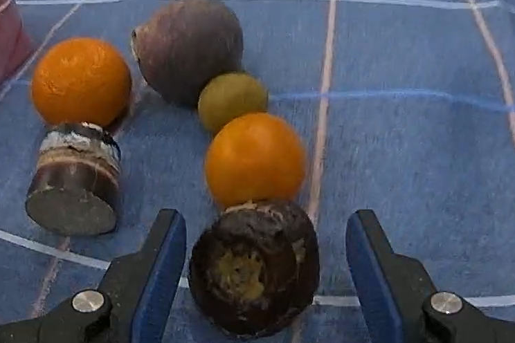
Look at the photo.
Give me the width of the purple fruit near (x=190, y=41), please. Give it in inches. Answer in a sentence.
Width-wise, the purple fruit near (x=190, y=41) comes in at 1.9 inches.
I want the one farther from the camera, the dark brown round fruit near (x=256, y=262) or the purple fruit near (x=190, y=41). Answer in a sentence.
Between the dark brown round fruit near (x=256, y=262) and the purple fruit near (x=190, y=41), the more distant from the lens is the purple fruit.
